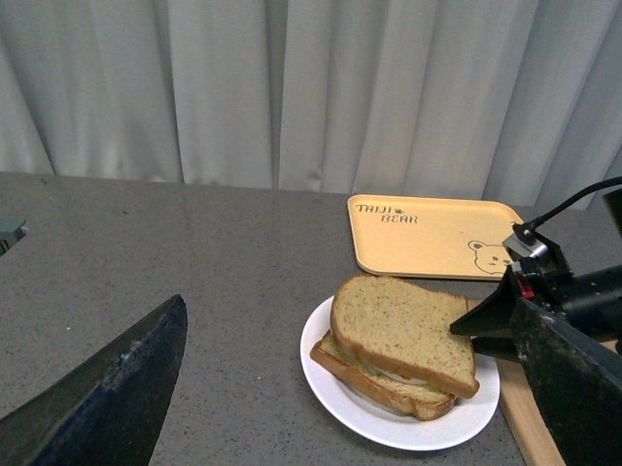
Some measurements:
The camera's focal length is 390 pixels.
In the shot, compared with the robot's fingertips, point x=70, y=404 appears lower.
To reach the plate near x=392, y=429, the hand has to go right.
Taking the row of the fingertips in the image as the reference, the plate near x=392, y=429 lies below it.
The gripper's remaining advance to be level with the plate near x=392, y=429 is 12.6 centimetres.
